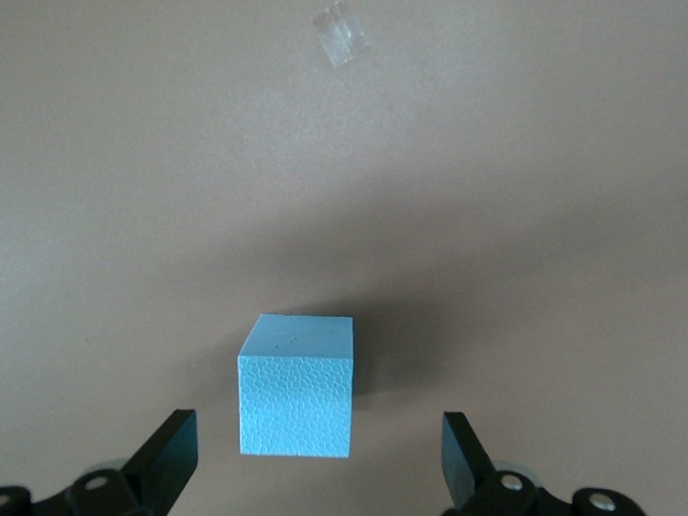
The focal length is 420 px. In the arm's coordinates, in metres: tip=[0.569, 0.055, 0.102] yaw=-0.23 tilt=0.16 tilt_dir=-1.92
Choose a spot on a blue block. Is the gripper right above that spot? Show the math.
Blue block: pixel (297, 400)
Going straight down, the gripper lands at: (329, 352)
Error right in the picture ≈ -0.018 m
Error up in the picture ≈ -0.025 m
Picture right, in the arm's axes = (cos(yaw), sin(yaw)) = (cos(-0.23), sin(-0.23)) = (0.974, -0.228)
Picture up, in the arm's axes = (-sin(yaw), cos(yaw)) = (0.228, 0.974)
Move = error right × picture right + error up × picture up = -0.018 × (0.974, -0.228) + (-0.025) × (0.228, 0.974) = (-0.023, -0.020) m
Goal = tip + move = (0.569, 0.055) + (-0.023, -0.020) = (0.546, 0.035) m
Distance to move = √((-0.023)² + (-0.020)²) = 0.030 m
Lined up (within 0.02 m)? 0.030 ≥ 0.02, so no
